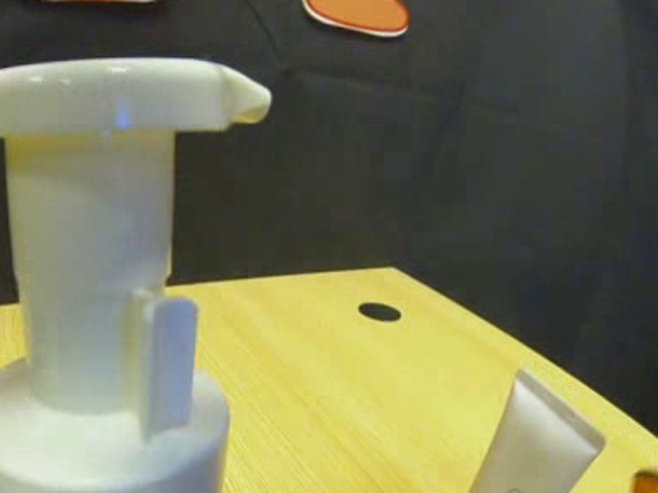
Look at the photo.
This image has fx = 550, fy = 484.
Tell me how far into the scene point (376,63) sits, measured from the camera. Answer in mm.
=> It's roughly 722 mm from the lens.
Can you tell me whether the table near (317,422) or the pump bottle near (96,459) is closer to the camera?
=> That's the pump bottle.
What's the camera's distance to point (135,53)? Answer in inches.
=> Its depth is about 21.1 in.
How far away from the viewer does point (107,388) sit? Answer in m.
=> 0.071 m.
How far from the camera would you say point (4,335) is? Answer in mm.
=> Around 514 mm.
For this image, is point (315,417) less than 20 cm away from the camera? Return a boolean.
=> False
